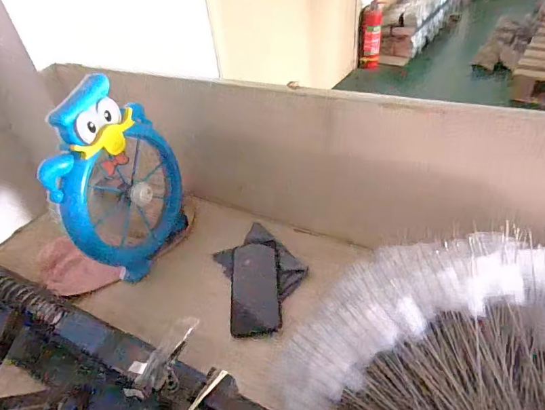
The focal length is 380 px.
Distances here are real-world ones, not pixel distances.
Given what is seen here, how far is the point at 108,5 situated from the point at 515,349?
1135 mm

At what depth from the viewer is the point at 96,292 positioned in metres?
0.662

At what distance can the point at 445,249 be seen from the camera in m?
0.404

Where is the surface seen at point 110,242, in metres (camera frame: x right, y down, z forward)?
(-0.270, 0.063, 0.641)

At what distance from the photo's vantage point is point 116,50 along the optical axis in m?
1.065

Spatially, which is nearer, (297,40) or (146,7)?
(146,7)

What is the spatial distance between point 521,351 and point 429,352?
0.305ft

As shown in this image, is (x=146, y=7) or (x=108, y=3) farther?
(x=146, y=7)

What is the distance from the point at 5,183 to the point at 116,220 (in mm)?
783

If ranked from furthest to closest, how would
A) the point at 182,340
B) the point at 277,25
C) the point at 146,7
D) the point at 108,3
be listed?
the point at 277,25
the point at 146,7
the point at 108,3
the point at 182,340

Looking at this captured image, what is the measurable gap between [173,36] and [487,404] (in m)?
1.311

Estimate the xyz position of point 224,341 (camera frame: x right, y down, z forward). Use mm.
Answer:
(-69, 197, 556)

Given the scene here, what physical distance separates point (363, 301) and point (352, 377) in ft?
0.276

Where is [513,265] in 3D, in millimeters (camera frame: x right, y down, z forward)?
(248, 62, 395)

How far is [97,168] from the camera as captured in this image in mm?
586

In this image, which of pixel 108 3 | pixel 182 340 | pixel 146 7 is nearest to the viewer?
pixel 182 340

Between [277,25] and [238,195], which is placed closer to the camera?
[238,195]

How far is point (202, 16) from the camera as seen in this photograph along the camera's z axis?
1.477 meters

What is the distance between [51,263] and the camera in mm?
705

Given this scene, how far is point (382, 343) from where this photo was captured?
1.336 ft

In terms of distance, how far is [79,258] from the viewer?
72.2 cm

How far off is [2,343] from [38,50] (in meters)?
0.578

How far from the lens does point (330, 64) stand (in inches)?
103.18
